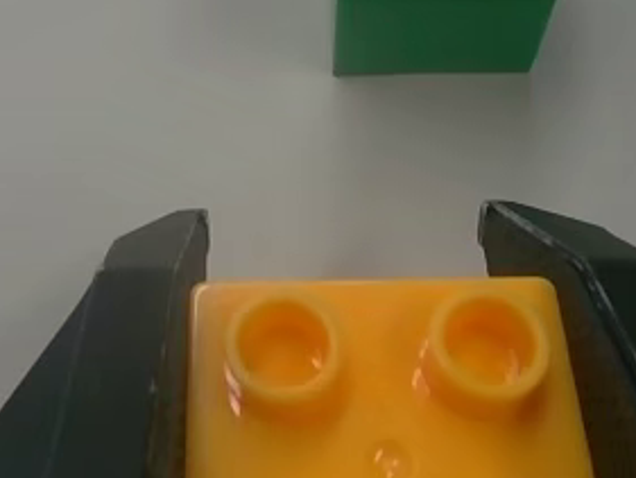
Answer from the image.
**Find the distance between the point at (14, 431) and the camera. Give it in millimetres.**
64 millimetres.

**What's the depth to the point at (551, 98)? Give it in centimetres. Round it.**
13 centimetres.

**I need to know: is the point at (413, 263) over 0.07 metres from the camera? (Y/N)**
Y.

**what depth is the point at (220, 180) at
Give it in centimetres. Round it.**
13 centimetres.

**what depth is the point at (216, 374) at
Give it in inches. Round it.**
3 inches.

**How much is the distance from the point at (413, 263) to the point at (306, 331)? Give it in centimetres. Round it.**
5 centimetres.

